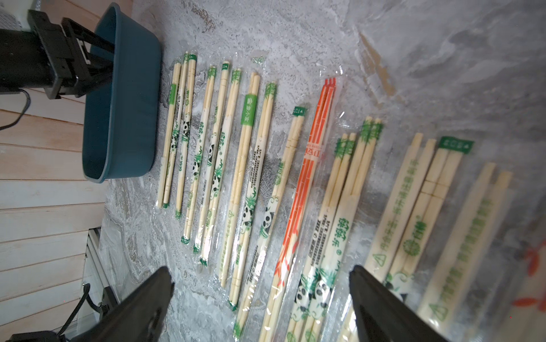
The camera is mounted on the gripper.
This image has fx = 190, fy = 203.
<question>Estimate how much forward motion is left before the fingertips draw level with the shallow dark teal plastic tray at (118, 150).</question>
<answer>About 17.8 cm.</answer>
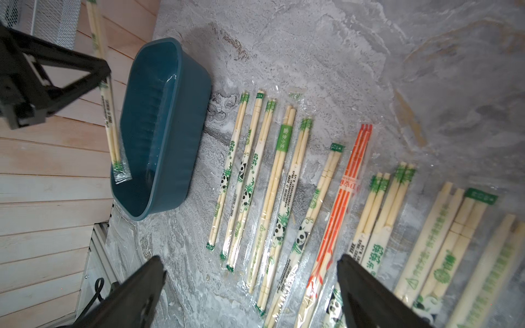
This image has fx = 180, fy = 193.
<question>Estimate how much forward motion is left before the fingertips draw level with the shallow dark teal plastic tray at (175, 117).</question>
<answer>About 17.6 cm.</answer>
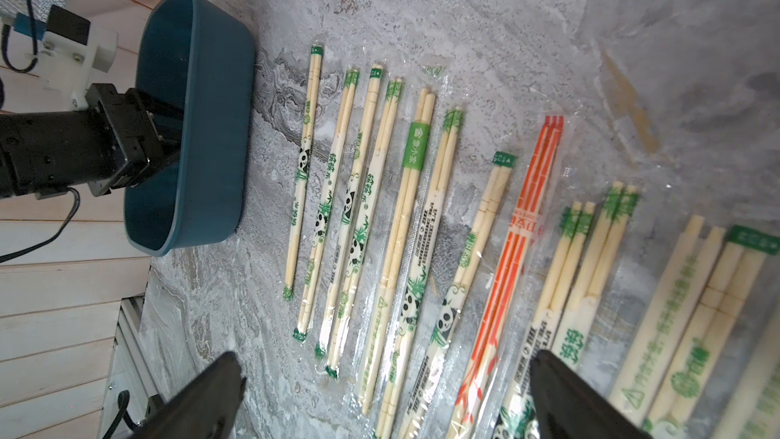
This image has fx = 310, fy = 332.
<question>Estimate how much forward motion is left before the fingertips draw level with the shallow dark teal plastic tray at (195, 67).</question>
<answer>About 21.5 cm.</answer>
